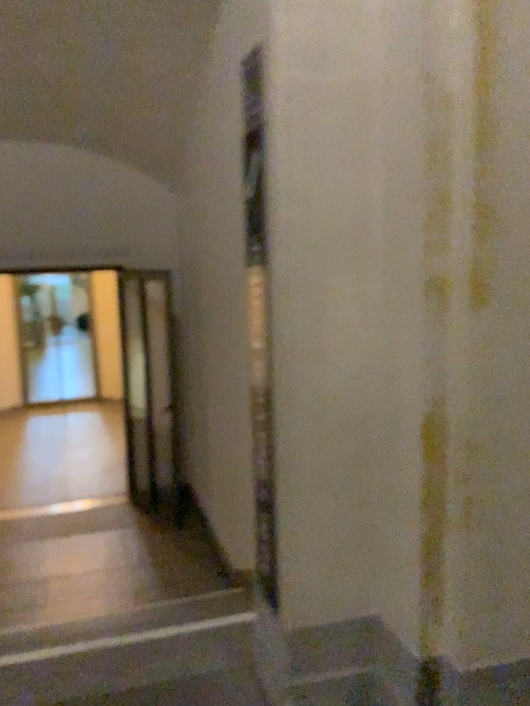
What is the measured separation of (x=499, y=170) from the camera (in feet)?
5.02

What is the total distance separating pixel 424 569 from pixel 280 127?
128 cm

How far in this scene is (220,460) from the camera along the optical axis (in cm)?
424

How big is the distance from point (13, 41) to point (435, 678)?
14.4ft

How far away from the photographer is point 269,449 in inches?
72.6

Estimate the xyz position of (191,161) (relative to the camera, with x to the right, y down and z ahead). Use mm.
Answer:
(-528, -1373, 4471)

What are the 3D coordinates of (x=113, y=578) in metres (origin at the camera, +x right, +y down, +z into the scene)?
(-1.08, 1.61, 4.47)

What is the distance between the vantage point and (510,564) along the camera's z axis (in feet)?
5.61

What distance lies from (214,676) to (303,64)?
205 centimetres

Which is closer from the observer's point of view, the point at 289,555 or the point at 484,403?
the point at 484,403

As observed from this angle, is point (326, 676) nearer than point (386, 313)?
No

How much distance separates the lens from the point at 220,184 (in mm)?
4059

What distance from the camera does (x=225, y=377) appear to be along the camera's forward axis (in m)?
3.94

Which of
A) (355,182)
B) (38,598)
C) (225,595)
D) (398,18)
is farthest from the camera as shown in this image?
(38,598)

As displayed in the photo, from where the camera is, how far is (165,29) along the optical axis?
3.91m

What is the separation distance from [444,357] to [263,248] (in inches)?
23.2

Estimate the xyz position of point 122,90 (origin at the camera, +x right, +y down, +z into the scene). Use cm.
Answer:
(-103, -190, 450)

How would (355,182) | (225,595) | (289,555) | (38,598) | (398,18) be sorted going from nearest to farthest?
(398,18)
(355,182)
(289,555)
(225,595)
(38,598)

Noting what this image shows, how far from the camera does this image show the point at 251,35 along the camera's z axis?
182 cm

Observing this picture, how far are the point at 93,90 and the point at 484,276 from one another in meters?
3.89

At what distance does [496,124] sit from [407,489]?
975 mm

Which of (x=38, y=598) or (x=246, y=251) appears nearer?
(x=246, y=251)

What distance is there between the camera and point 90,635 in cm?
265
